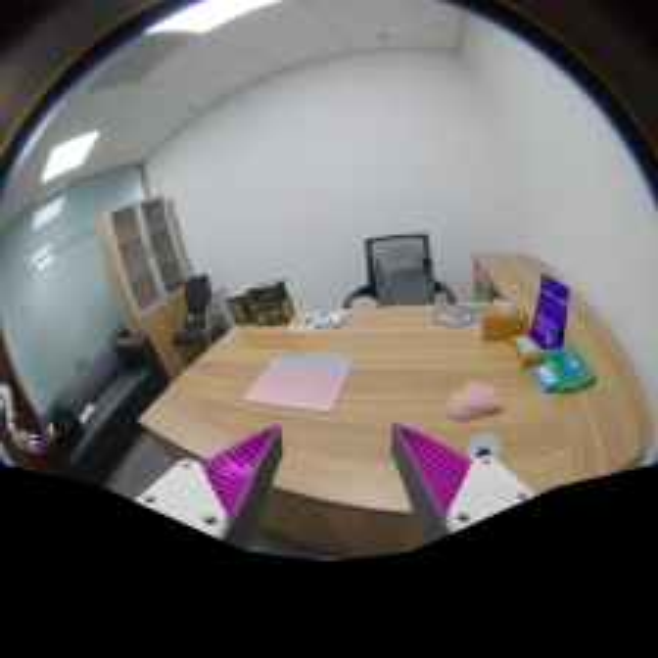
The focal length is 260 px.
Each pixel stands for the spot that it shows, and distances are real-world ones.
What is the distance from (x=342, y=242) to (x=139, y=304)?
201.0 cm

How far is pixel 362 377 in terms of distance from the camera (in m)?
0.638

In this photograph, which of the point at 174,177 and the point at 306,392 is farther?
the point at 174,177

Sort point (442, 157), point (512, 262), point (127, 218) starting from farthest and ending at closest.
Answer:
point (127, 218) → point (442, 157) → point (512, 262)

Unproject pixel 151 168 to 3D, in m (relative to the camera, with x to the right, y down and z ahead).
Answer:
(-2.330, -2.086, 2.194)

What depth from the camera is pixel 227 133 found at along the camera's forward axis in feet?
5.836

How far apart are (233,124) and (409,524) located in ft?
9.460

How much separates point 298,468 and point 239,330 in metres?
0.782

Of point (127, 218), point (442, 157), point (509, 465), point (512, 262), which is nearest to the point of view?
point (509, 465)

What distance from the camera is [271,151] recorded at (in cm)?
178.9

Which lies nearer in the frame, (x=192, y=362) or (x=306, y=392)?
(x=306, y=392)

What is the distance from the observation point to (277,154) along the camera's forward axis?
1.790 meters

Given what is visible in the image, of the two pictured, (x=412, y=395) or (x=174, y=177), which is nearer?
(x=412, y=395)

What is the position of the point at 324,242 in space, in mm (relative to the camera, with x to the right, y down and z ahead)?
(-40, -721, 2073)

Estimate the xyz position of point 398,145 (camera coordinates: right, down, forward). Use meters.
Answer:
(0.509, -1.358, 1.495)

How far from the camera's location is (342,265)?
6.965ft

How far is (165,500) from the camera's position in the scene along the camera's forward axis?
0.201ft

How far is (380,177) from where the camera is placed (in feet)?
5.487

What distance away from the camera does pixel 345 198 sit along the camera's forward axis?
72.39 inches

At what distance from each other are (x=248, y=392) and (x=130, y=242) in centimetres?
234.6

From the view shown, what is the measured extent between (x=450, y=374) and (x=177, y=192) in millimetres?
3130

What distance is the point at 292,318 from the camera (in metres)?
1.054

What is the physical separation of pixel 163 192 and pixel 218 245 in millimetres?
1208
